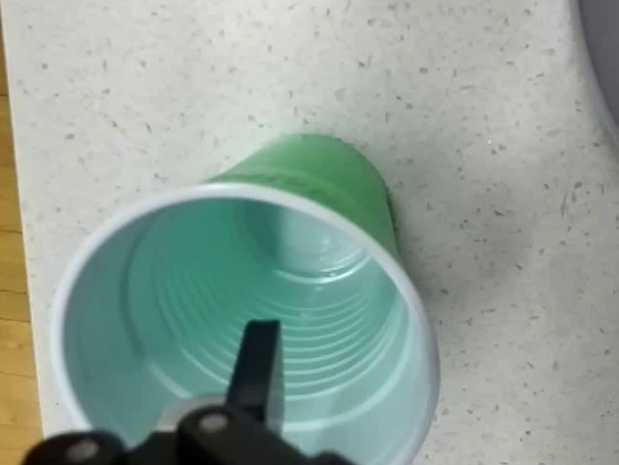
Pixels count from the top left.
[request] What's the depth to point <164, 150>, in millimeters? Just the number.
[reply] 278
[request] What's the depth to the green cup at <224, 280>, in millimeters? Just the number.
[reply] 251
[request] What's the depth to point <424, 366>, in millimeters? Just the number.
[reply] 175
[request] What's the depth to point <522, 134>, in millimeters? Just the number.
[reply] 256
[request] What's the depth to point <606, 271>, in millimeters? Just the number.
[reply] 268
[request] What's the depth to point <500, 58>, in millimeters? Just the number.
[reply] 249
